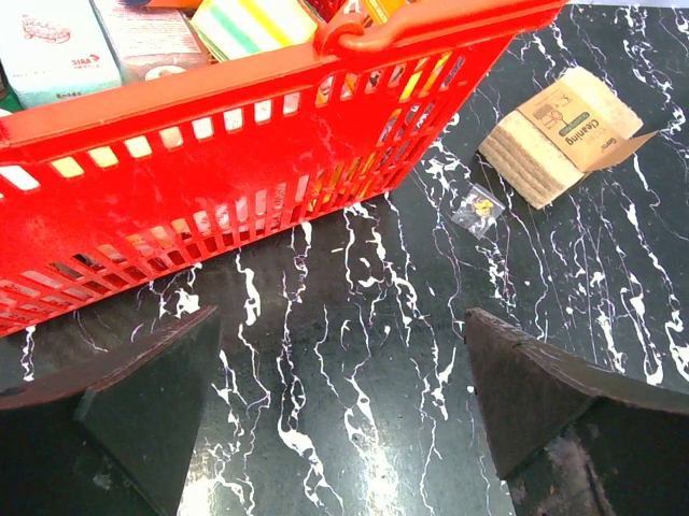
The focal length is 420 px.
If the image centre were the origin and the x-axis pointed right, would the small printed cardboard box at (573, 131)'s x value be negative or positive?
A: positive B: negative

A: positive

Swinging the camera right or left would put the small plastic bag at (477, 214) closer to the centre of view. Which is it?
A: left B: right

B: right

